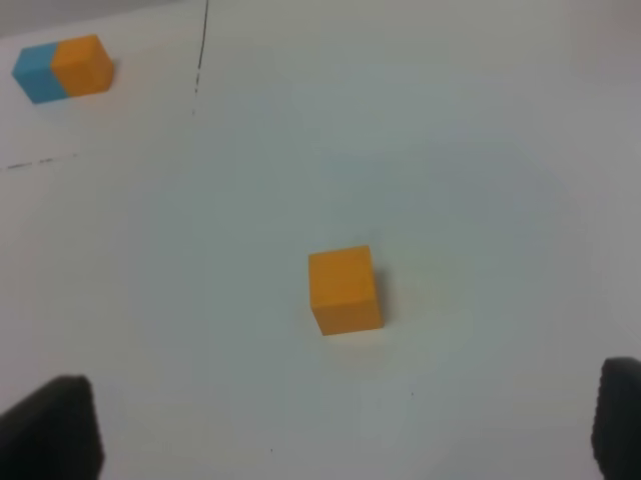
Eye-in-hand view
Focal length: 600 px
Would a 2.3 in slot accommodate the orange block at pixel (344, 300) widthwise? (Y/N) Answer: Y
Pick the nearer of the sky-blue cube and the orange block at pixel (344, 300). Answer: The orange block
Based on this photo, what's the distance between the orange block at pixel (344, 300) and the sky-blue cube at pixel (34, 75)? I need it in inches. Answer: 13.6 in
